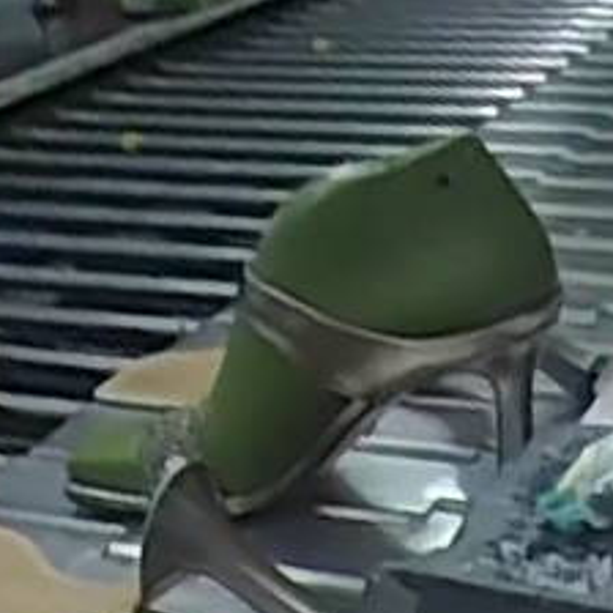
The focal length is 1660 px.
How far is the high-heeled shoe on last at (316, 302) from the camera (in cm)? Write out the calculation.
Endpoints: (81, 432), (556, 322)
True size ≈ 21.5 cm
Apparent size = sqrt((556 - 81)^2 + (432 - 322)^2) = 488 px
Distance from the camera = focal length * true size / apparent size = 1660 * 21.5 / 488 = 73.1 cm
